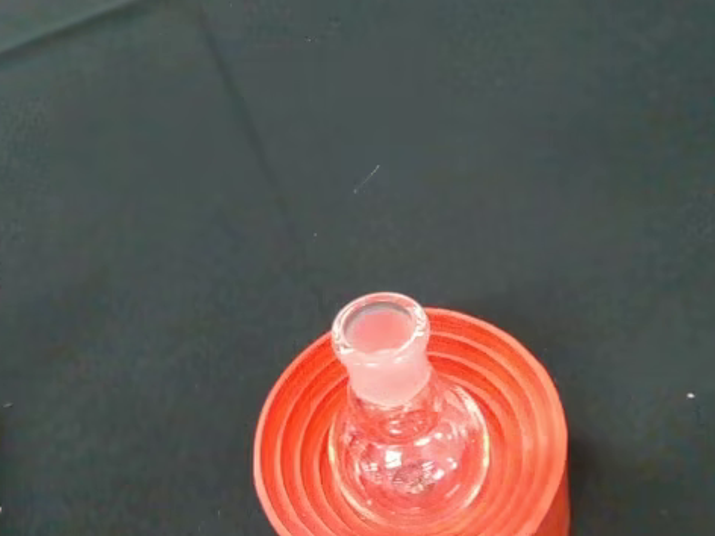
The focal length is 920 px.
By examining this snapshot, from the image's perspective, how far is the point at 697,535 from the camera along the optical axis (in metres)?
0.294

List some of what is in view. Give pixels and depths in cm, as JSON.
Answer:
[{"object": "flask", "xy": [399, 426], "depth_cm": 26.5}, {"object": "stand", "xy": [311, 507], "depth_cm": 28.1}]

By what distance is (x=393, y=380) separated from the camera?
24.9 cm

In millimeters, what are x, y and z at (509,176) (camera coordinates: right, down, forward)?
(66, -40, 405)

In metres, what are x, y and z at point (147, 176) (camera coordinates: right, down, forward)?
(-0.102, -0.045, 0.450)

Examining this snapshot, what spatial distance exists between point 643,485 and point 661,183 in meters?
0.136

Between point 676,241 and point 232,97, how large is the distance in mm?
231

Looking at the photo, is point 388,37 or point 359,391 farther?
point 388,37

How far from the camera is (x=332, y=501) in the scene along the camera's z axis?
28.6 cm

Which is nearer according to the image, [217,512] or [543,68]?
[217,512]

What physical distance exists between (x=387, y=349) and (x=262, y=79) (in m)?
0.266

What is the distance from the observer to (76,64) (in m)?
0.519

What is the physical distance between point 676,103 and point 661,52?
36 mm

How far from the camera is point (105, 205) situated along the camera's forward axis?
443 millimetres

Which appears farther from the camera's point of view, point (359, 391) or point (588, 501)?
point (588, 501)

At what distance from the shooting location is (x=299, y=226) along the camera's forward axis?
0.410m

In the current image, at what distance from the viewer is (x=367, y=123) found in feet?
1.457

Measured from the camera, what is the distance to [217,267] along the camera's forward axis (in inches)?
15.92
